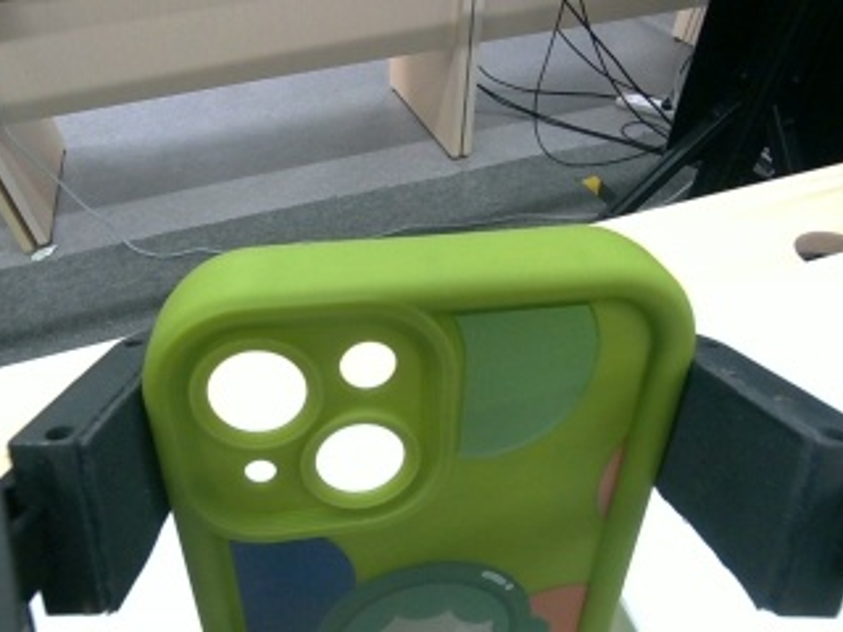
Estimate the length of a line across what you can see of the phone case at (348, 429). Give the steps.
Actual span ≈ 6.7 cm
Edge pixels: (154, 429), (667, 429)
Apparent span = 667 − 154 = 513 px
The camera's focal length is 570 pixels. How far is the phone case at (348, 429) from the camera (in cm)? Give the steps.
Distance = focal length × actual span ÷ apparent span = 570 × 6.7 ÷ 513 = 7.4 cm
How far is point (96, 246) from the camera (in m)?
1.483
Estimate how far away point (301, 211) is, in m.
1.553
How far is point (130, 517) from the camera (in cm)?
7.0
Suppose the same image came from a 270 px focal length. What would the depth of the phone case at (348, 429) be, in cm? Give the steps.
Distance = focal length × actual span ÷ apparent span = 270 × 6.7 ÷ 513 = 3.5 cm
